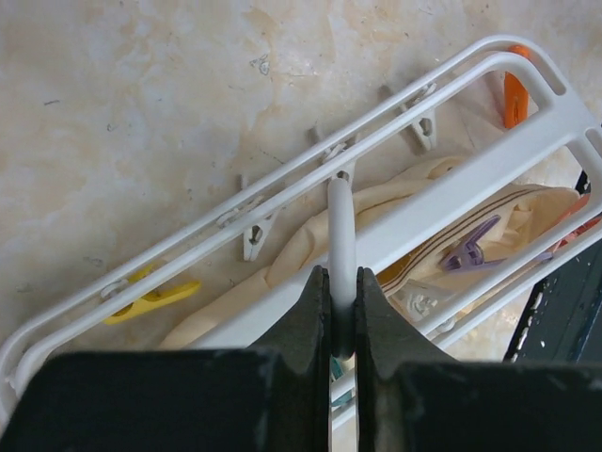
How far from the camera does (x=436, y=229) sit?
21.2cm

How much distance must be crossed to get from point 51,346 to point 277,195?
147 mm

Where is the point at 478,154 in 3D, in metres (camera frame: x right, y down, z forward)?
(0.097, -0.039, 0.212)

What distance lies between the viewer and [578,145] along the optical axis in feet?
0.685

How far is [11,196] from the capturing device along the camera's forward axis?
24.1cm

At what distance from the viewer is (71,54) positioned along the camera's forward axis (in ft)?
0.778

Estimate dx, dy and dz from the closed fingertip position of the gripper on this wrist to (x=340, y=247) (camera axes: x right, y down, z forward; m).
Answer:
(-0.005, -0.013, -0.026)

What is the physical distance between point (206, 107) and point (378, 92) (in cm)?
11.3

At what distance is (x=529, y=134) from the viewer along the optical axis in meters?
0.208

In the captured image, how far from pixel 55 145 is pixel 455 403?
0.265 meters

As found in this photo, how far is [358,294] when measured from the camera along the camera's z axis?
0.379 ft

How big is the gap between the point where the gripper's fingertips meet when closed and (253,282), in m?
0.123

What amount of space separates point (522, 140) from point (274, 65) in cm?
15.5

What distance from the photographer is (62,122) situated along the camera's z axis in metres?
0.240

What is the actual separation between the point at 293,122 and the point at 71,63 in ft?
0.417

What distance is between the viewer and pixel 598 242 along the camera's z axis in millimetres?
321

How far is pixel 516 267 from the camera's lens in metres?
0.224

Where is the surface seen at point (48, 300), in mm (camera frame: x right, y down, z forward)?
(-145, 43, 252)

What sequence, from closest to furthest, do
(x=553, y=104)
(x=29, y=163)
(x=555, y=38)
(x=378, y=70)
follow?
(x=553, y=104) < (x=29, y=163) < (x=378, y=70) < (x=555, y=38)

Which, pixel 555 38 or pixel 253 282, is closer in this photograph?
pixel 253 282

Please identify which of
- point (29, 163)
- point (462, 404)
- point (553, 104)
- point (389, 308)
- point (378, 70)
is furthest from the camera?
point (378, 70)

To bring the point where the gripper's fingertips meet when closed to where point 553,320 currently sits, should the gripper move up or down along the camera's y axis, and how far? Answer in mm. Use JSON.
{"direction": "down", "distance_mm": 61}

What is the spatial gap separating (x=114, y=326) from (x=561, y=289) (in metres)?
0.338

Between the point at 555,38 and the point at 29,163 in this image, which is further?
the point at 555,38

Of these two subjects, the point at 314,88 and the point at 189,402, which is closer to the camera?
the point at 189,402

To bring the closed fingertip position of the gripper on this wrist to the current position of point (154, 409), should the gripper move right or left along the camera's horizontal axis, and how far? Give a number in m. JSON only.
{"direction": "left", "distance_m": 0.028}

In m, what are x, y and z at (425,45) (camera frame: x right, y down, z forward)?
(0.087, -0.125, 0.274)
